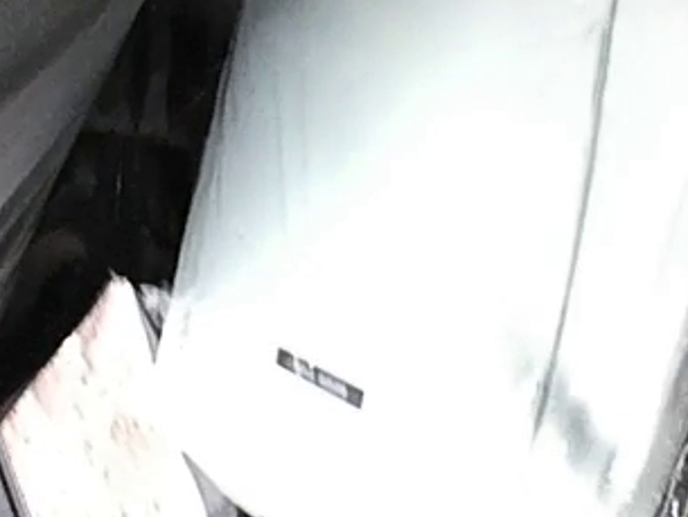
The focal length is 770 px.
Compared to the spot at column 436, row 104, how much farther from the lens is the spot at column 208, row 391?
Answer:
6.5 centimeters
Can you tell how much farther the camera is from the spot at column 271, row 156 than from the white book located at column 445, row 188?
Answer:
4.2 centimeters
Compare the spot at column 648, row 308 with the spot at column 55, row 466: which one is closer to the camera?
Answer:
the spot at column 648, row 308
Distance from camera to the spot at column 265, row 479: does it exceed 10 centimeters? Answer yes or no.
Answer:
yes
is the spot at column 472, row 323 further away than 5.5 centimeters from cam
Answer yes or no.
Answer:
yes
